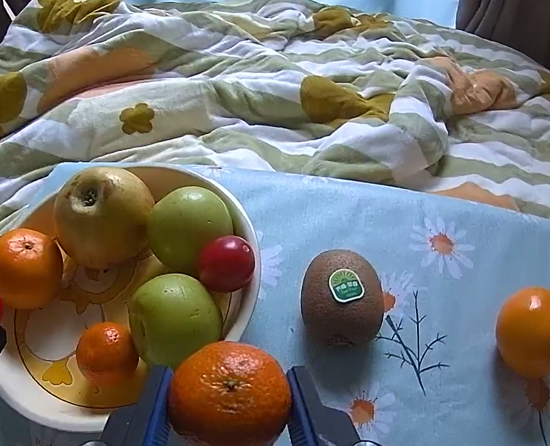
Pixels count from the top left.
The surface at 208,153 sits 23.6 inches from the camera.
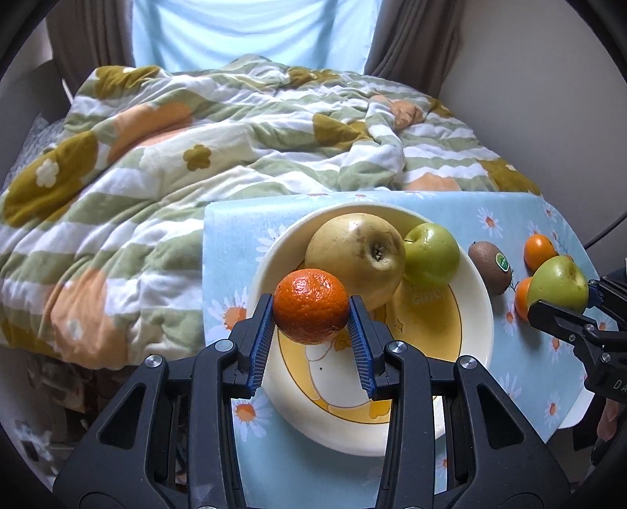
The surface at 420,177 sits 22.3 inches from the camera.
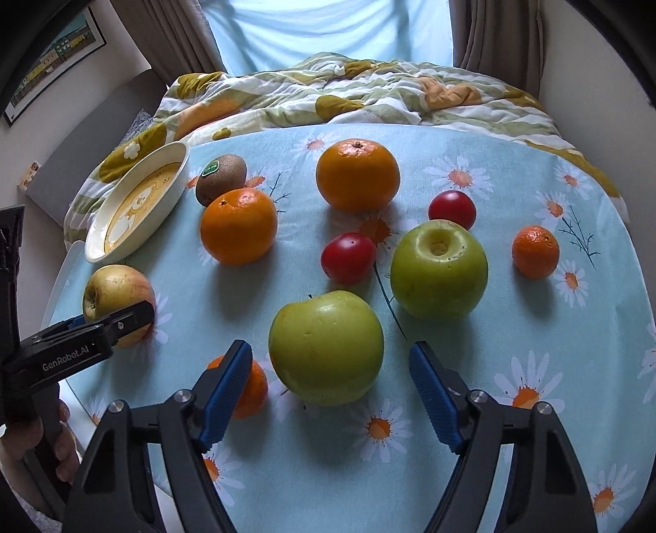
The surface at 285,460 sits 4.5 inches from the camera.
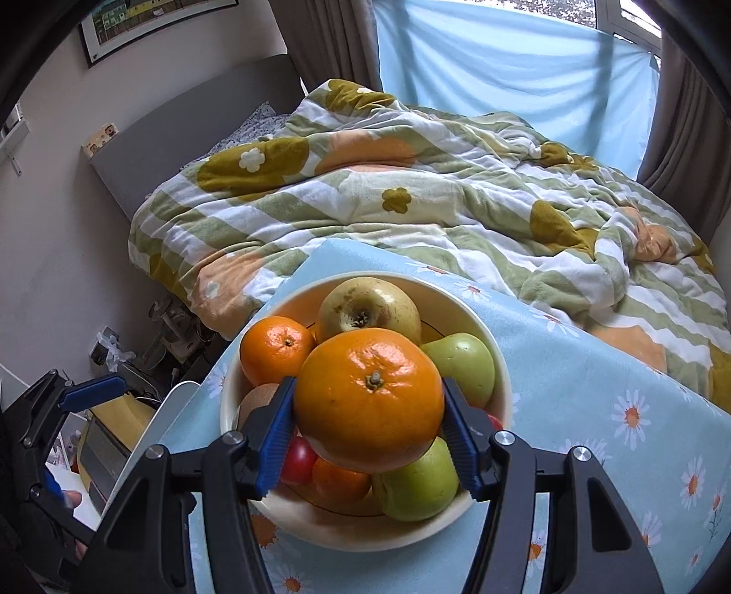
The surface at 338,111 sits 29.4 inches from the camera.
